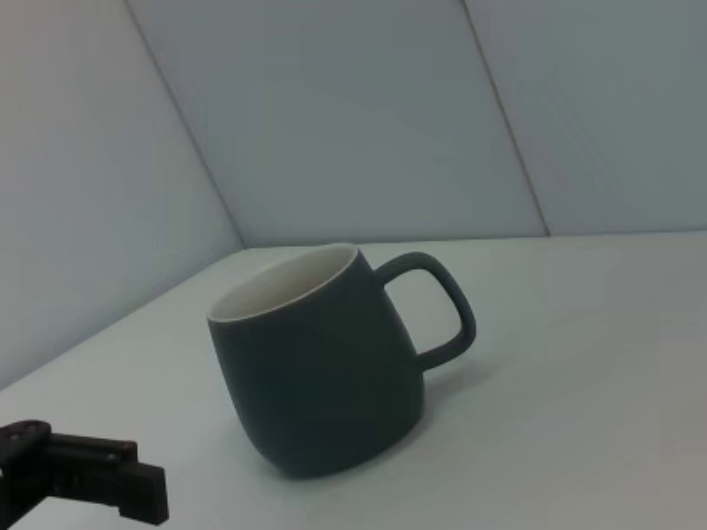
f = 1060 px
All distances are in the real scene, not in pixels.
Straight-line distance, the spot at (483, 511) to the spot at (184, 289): 54.7 centimeters.
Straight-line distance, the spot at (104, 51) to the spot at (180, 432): 40.1 centimeters.
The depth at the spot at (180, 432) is 62.2 centimeters.
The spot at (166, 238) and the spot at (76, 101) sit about 13.9 centimeters from each other.
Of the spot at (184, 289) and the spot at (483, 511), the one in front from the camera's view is the spot at (483, 511).
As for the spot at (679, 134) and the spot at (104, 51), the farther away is the spot at (104, 51).
